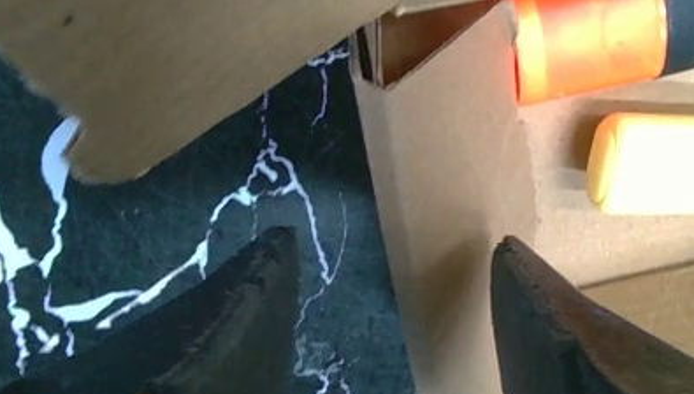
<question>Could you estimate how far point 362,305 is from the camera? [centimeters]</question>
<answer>20.0</answer>
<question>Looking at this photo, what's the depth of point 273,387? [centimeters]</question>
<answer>12.1</answer>
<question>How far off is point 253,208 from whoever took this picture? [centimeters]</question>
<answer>18.4</answer>
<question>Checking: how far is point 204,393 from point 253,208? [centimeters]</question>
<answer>10.5</answer>
